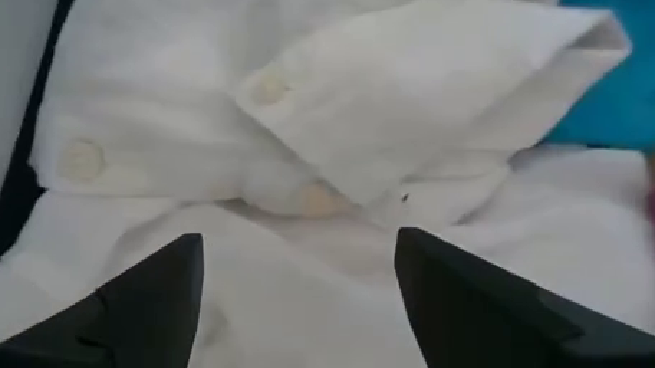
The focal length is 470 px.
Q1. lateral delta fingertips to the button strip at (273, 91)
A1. That's 0.3 inches to the left.

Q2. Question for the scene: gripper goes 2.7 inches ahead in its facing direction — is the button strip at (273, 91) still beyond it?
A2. No.

